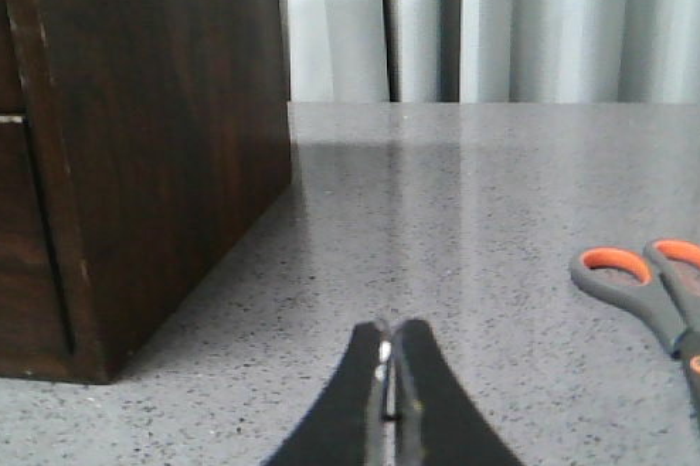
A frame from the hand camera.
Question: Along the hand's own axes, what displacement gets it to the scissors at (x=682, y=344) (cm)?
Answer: 12 right, 10 down, 15 forward

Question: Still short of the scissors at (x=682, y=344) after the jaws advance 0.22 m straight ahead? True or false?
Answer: False

